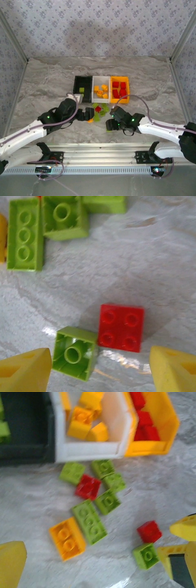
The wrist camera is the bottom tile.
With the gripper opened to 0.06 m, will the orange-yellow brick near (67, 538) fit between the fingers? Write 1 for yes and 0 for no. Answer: 1
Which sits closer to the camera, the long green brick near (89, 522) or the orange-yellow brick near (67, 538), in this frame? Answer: The orange-yellow brick
